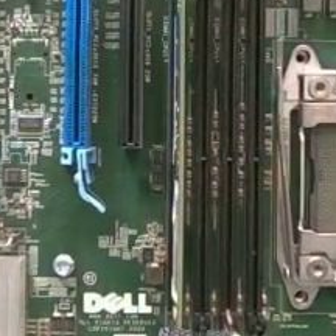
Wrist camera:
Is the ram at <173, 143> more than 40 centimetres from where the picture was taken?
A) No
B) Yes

A)

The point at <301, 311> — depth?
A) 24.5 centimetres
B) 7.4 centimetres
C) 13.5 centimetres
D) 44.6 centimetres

A)

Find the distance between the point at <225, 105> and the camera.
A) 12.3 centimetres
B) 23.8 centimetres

B)

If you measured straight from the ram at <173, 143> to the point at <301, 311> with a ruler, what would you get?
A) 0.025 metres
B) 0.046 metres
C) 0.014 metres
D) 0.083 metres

D)

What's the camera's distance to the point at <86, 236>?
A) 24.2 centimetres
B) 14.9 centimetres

A)

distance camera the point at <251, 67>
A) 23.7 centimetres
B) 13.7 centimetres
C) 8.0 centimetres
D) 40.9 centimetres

A)

